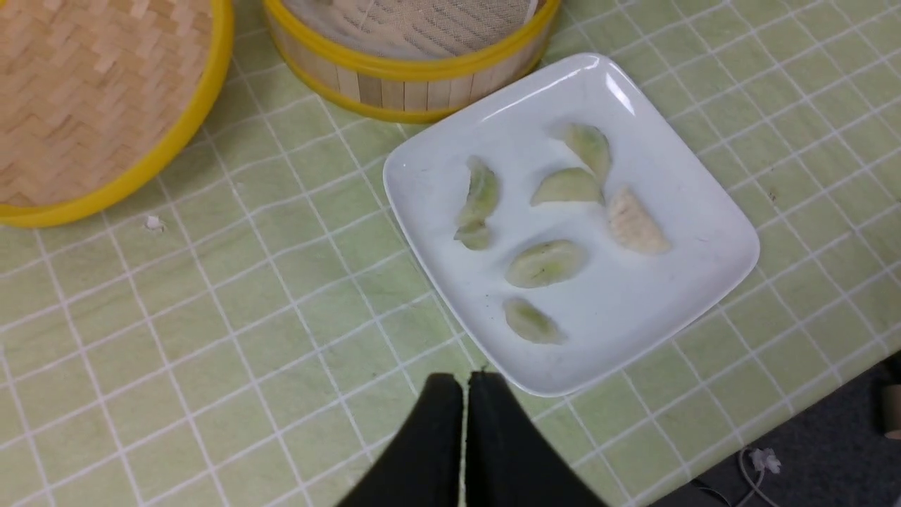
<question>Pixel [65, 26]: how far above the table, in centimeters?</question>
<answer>roughly 1.7 centimetres</answer>
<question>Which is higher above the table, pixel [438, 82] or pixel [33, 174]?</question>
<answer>pixel [438, 82]</answer>
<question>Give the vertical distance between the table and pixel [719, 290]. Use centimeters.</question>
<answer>roughly 1.8 centimetres</answer>
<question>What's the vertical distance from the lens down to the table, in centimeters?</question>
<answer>roughly 46.2 centimetres</answer>
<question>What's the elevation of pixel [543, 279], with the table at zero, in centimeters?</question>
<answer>roughly 1.5 centimetres</answer>
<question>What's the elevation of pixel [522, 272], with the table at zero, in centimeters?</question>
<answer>roughly 2.0 centimetres</answer>
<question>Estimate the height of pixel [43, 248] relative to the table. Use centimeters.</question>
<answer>roughly 0.0 centimetres</answer>
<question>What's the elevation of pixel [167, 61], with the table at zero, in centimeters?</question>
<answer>roughly 4.5 centimetres</answer>
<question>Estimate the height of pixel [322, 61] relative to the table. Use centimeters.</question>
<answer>roughly 5.2 centimetres</answer>
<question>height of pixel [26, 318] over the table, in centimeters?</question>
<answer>roughly 0.0 centimetres</answer>
